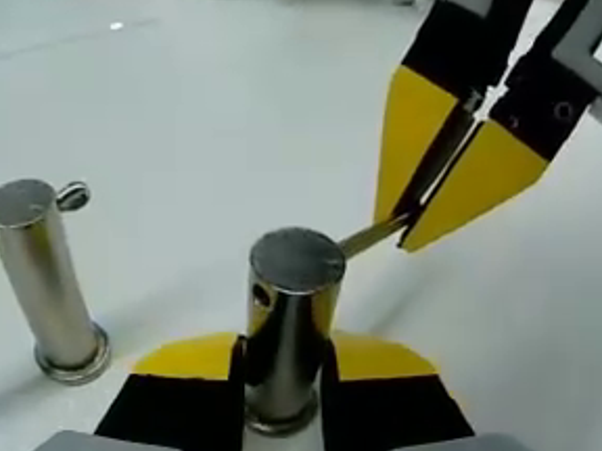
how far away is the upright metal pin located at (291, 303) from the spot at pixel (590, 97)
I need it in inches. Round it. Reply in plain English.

The distance from the spot at pixel (590, 97) to the upright metal pin located at (291, 303) is 3 in.

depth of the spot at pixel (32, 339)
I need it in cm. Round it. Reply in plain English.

The spot at pixel (32, 339) lies at roughly 13 cm from the camera.

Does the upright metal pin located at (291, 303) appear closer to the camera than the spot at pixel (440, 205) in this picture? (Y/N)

Y

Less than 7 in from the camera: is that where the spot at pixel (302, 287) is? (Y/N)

Y

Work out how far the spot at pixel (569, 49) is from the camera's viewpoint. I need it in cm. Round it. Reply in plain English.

The distance from the camera to the spot at pixel (569, 49) is 9 cm.

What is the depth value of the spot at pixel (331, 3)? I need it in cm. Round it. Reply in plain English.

The range from the camera to the spot at pixel (331, 3) is 63 cm.

